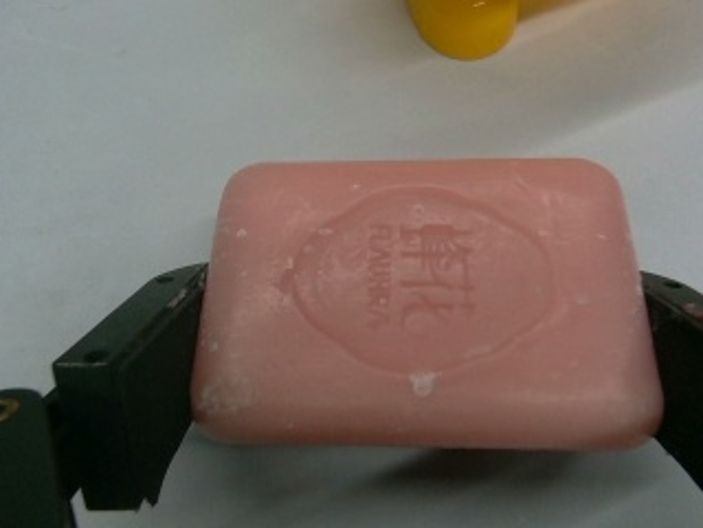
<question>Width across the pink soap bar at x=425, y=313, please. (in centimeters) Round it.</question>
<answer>5 cm.</answer>
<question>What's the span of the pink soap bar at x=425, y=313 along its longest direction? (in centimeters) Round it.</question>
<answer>7 cm.</answer>
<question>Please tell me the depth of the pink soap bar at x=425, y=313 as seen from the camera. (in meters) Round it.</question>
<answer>0.07 m.</answer>
